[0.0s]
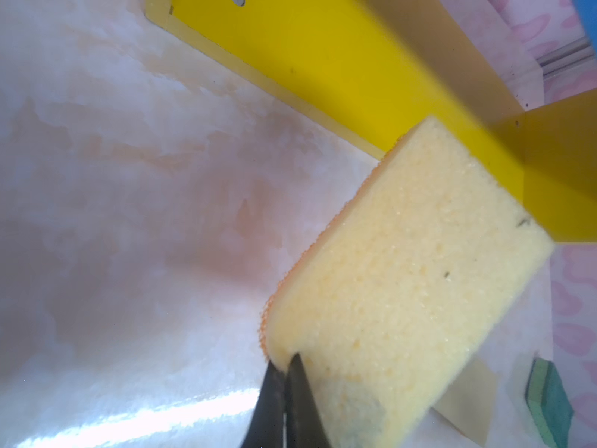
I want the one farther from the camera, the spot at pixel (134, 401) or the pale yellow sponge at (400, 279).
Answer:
The spot at pixel (134, 401).
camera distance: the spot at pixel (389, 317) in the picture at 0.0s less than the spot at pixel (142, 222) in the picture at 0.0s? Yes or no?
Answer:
Yes.
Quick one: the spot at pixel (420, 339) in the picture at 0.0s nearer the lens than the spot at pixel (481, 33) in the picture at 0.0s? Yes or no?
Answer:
Yes.
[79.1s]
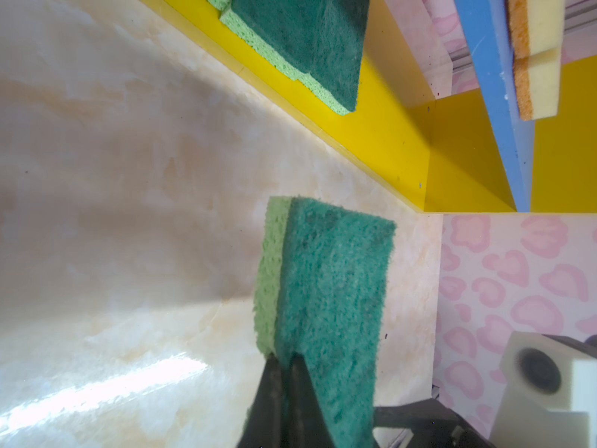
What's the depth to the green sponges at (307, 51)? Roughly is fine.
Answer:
194 mm.
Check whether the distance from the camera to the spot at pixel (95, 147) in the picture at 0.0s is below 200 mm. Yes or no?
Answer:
Yes.
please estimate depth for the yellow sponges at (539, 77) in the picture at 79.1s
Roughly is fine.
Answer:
174 mm.
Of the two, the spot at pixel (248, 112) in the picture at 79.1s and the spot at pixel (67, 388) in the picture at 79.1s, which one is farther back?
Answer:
The spot at pixel (248, 112) in the picture at 79.1s.
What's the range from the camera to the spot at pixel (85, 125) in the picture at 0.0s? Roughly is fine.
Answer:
118 mm.
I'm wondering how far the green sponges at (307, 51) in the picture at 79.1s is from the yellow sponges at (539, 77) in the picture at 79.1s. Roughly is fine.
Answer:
156 mm.
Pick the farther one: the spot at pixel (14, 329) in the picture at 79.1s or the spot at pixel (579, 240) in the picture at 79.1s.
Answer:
The spot at pixel (579, 240) in the picture at 79.1s.
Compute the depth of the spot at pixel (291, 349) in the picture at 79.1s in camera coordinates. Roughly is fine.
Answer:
87 mm.
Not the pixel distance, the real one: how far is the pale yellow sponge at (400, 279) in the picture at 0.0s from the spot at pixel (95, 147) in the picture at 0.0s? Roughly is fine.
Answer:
152 mm.
